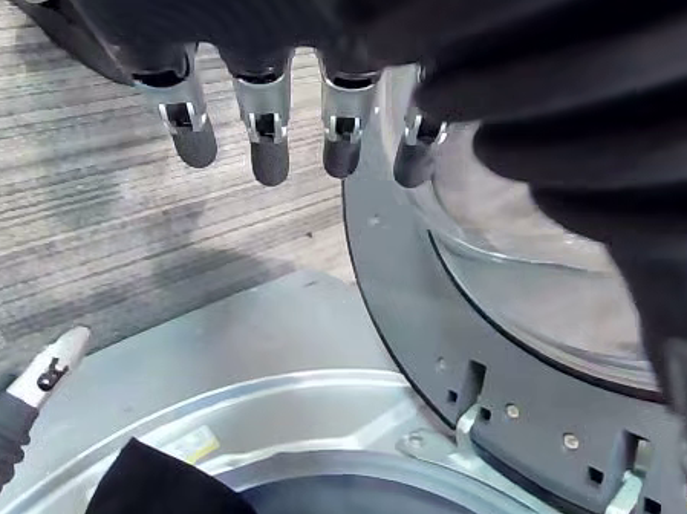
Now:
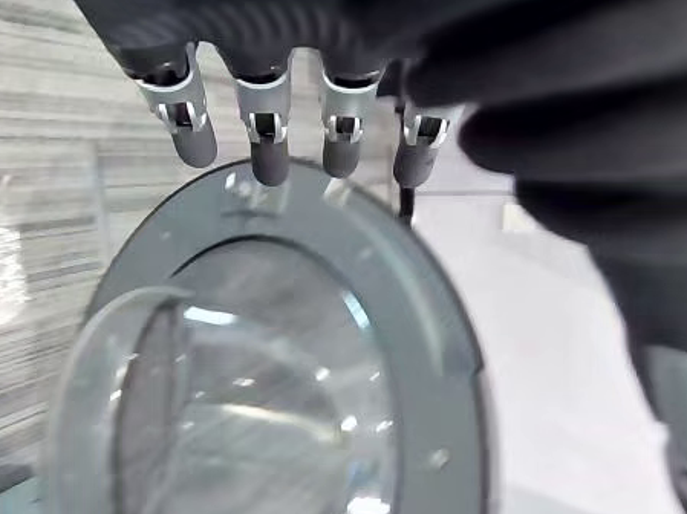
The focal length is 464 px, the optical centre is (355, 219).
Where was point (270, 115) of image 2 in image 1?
on the gripper
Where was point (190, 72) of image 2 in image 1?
on the gripper
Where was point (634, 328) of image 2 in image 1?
on the gripper
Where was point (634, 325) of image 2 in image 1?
on the gripper
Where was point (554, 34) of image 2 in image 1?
on the gripper
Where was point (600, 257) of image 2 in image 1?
on the gripper
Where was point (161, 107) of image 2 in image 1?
on the gripper
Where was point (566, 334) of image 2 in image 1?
out of view
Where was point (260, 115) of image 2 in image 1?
on the gripper
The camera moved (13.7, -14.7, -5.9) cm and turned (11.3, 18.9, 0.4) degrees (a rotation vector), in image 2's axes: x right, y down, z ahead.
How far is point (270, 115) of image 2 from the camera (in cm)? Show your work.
Same point in image 1: it moves with the camera, so can't triangulate
Depth ≈ 15.0 cm
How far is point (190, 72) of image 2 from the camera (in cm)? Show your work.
Same point in image 1: it moves with the camera, so can't triangulate
Depth ≈ 11.8 cm
